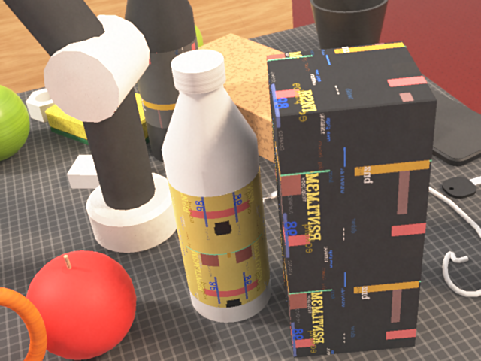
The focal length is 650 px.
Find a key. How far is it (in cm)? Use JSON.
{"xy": [461, 186], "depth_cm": 55.0}
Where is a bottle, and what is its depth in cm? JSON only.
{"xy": [216, 192], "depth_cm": 39.1}
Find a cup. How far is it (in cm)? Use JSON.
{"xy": [348, 22], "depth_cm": 70.0}
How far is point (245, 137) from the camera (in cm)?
39.0
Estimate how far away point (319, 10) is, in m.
0.709
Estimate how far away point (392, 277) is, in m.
0.386
